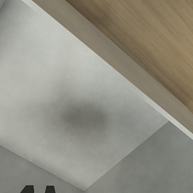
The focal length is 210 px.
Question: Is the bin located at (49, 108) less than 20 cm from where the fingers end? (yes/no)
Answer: yes

